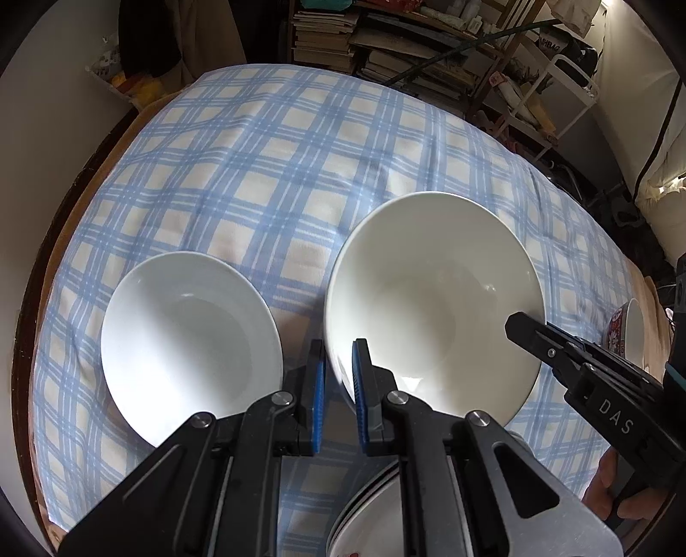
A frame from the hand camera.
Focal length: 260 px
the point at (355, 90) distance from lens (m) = 0.262
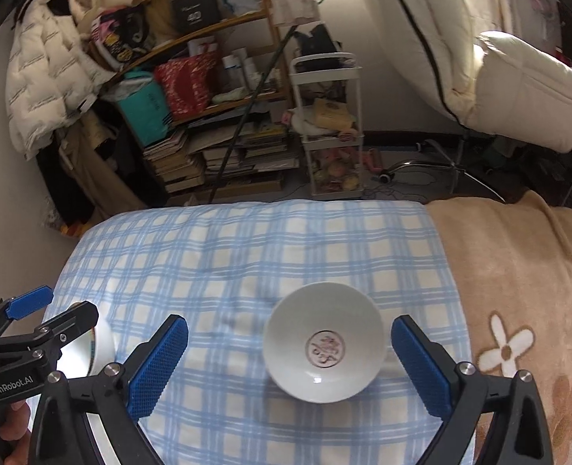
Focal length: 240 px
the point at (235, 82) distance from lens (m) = 0.818
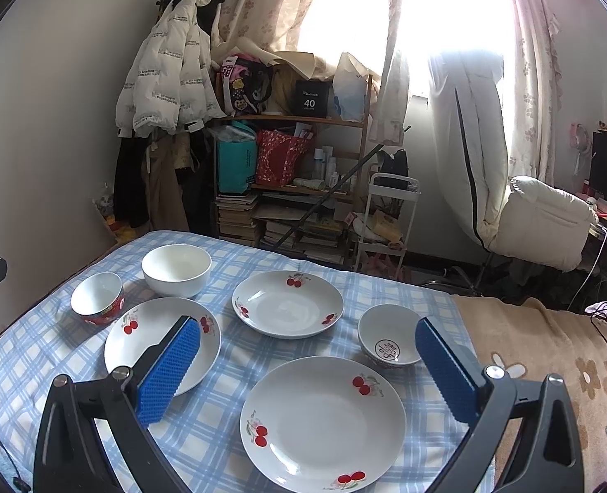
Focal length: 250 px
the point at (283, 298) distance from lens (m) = 0.465
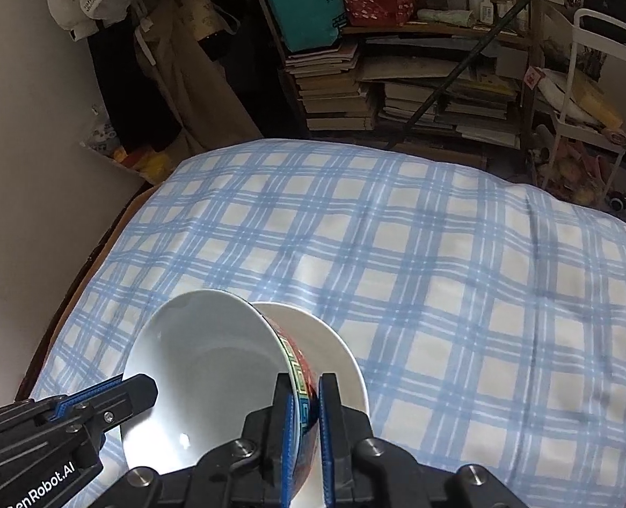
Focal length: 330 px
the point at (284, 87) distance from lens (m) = 0.916
